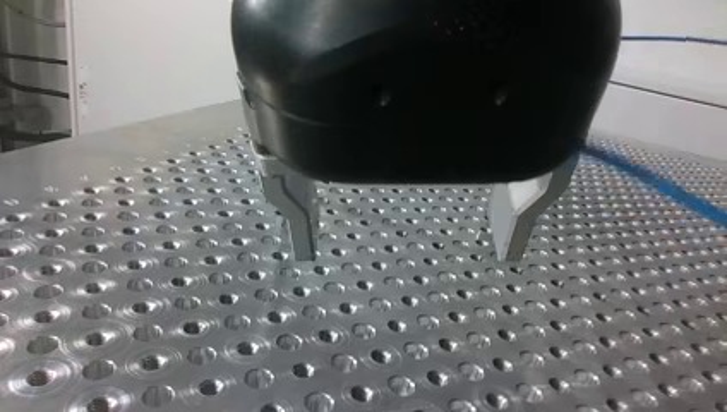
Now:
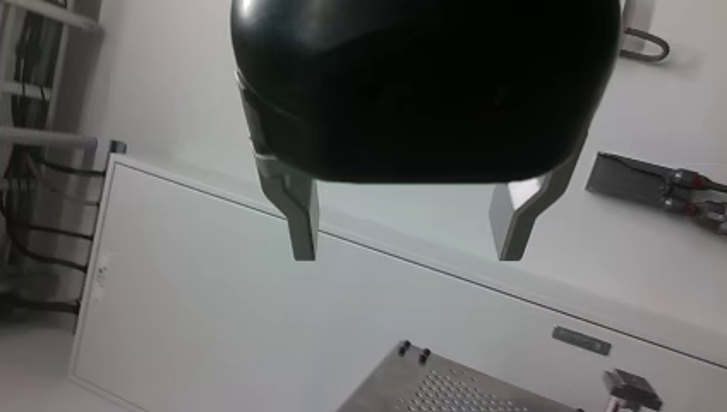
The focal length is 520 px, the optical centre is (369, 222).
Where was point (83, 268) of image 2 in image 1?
[67, 95]
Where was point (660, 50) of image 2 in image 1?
out of view
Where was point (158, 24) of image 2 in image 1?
out of view
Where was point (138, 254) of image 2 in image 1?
[113, 64]
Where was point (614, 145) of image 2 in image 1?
out of view
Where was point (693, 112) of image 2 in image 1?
out of view
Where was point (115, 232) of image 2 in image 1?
[86, 43]
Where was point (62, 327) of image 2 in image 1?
hidden
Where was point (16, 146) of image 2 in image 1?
out of view
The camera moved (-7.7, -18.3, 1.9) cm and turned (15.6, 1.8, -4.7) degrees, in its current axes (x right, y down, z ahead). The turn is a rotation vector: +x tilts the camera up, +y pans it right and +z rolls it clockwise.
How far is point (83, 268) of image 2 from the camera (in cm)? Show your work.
In image 1: (67, 95)
Lens distortion: small
With the camera's turn undone = (67, 95) rotated by (-15.6, -1.8, 4.7) degrees = (61, 214)
Shift in y = 214 - 268 = -54 px
Pixels from centre = 214 - 222 = -8 px
Depth = (focal length * move down - pixels from centre * move ahead) / shift = (520 * (-18.3) - (-8) * 1.9) / (-54) = (-9516 - (-15.2)) / (-54) = -9500.8 / (-54) = 175.9 cm
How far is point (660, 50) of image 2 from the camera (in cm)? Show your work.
In image 1: out of view, so can't triangulate
Estimated depth ≈ 125.0 cm
